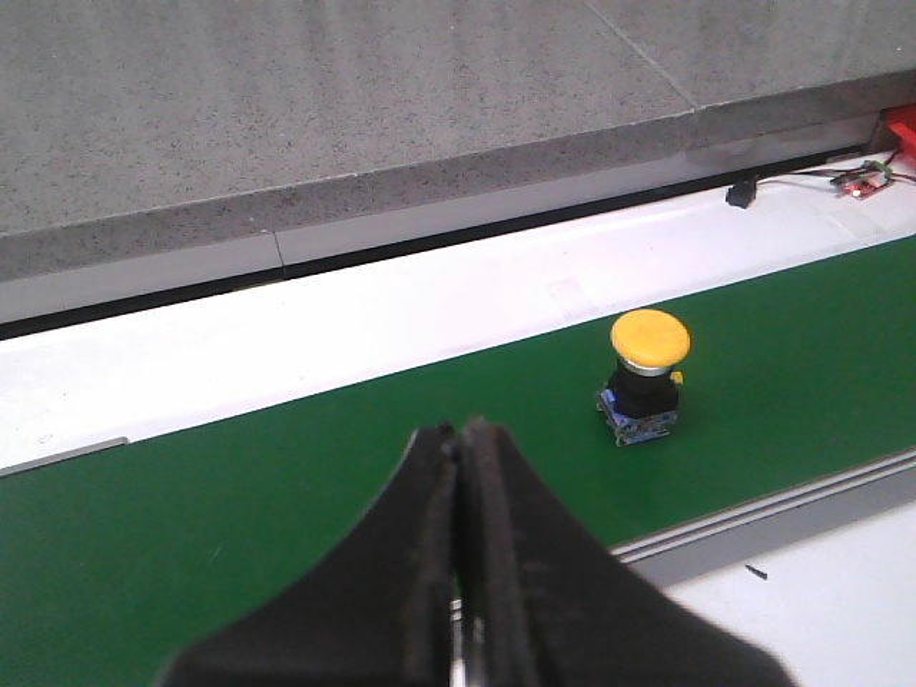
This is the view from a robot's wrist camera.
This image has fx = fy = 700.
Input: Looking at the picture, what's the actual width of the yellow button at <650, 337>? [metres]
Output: 0.036 m
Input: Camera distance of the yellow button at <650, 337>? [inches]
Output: 13.5 in
